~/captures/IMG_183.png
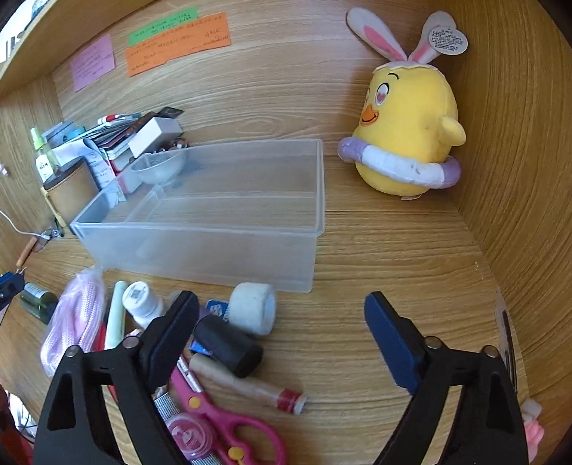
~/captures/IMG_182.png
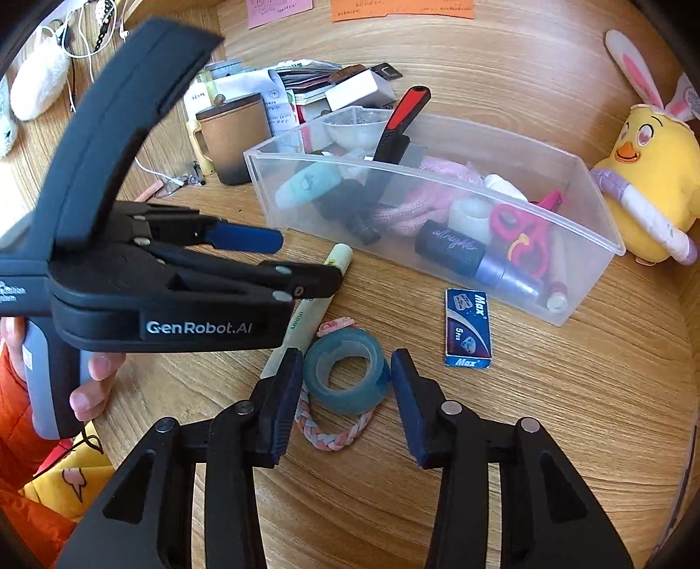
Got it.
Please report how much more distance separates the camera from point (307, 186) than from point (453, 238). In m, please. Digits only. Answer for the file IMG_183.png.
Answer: 0.074
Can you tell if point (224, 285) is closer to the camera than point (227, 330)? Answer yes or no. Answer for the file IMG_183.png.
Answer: no
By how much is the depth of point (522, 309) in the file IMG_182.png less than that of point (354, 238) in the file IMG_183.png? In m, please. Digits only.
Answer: 0.086
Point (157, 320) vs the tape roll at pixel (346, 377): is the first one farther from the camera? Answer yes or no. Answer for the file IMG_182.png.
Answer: no
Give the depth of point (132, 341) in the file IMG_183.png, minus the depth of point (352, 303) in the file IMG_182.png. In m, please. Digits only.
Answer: -0.109
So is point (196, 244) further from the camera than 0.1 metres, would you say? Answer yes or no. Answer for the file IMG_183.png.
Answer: yes
